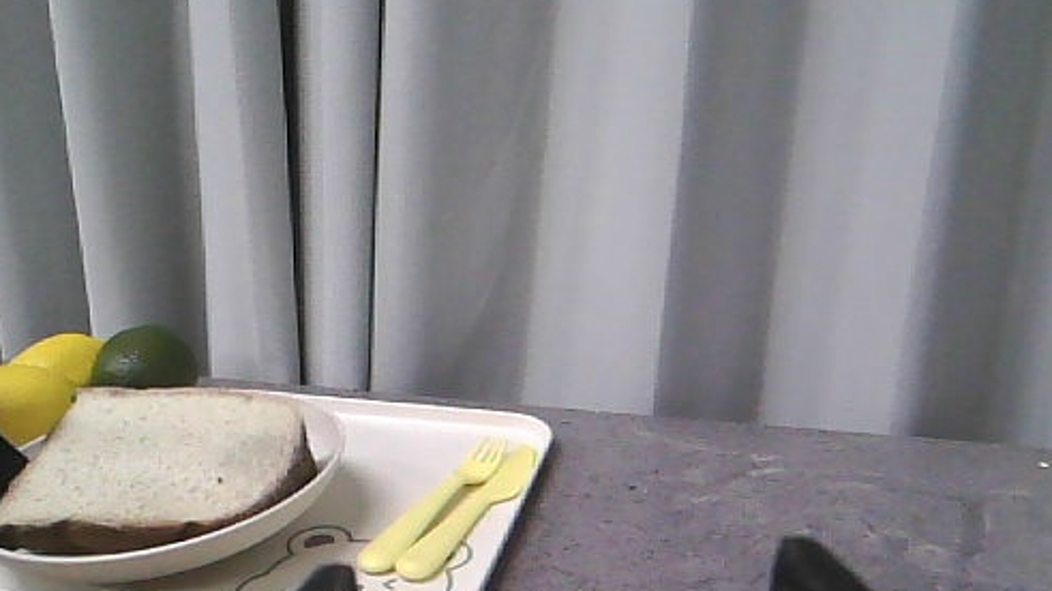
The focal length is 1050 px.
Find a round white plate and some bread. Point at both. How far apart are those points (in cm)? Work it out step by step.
Round white plate: at (202, 549), depth ≈ 52.3 cm
Bread: at (155, 467), depth ≈ 56.4 cm
Gap across the image ≈ 5.2 cm
Depth gap = 56.4 − 52.3 = 4.1 cm
Distance = √(gap across the image² + depth gap²) = √(5.2² + 4.1²) = 6.6 cm
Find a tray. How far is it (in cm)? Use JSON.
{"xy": [406, 446], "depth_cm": 70.8}
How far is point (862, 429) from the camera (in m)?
0.773
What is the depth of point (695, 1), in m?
0.683
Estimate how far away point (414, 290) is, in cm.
78.3
